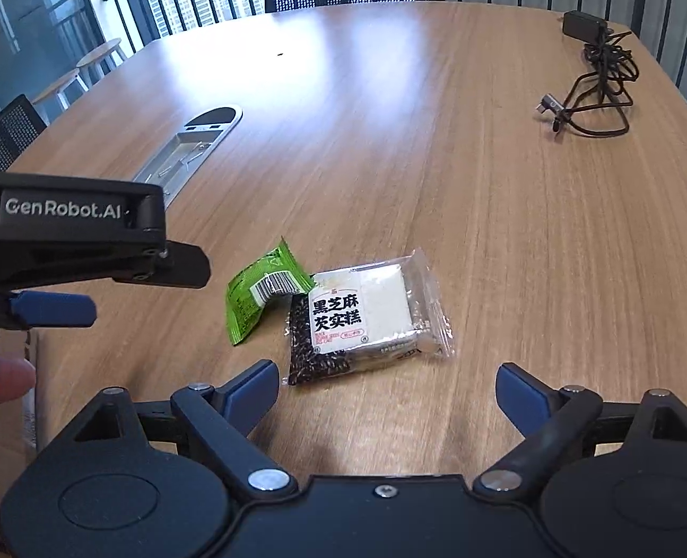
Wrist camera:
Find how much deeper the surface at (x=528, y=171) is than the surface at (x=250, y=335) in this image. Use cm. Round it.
5 cm
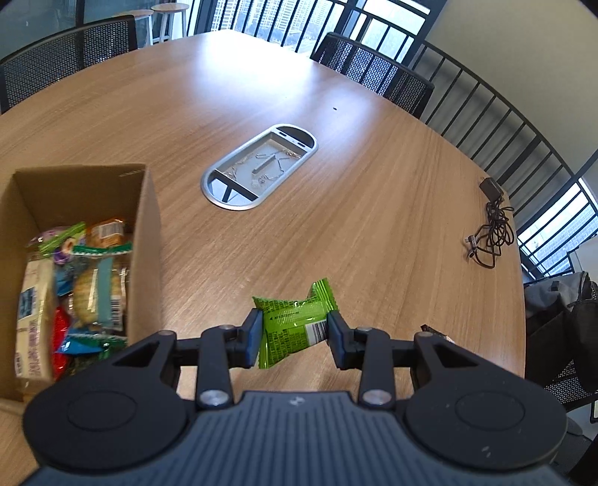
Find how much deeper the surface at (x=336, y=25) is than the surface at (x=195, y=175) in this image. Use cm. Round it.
91 cm
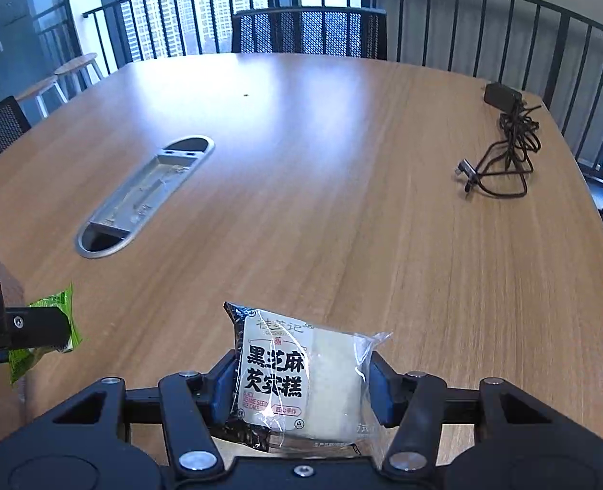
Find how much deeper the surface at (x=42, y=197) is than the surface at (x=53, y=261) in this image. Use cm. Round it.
10 cm
